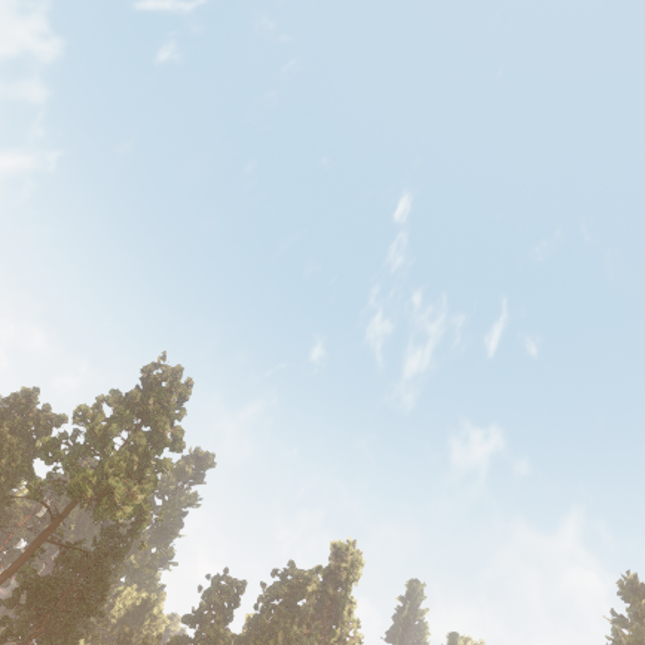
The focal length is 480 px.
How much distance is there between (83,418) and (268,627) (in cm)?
4356

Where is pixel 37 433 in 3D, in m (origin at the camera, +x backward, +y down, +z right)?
(-62.77, 15.92, -40.63)

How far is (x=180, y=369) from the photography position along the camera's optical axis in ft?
239

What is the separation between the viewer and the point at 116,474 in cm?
5611

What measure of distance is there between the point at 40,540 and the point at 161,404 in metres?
23.9

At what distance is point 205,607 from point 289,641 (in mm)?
13441

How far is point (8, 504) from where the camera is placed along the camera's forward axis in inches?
2159

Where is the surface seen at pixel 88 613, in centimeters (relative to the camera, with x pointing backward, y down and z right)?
(-5385, 3666, -2961)

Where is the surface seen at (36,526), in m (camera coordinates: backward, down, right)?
(-69.47, 32.98, -46.18)

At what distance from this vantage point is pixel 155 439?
215 feet

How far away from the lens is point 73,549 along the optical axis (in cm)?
5335

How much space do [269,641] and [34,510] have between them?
141 ft

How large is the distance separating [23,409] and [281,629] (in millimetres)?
51034

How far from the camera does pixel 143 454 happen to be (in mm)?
62591

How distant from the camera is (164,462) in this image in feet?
210

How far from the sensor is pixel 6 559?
65969 mm

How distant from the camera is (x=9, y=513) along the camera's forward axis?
205 feet
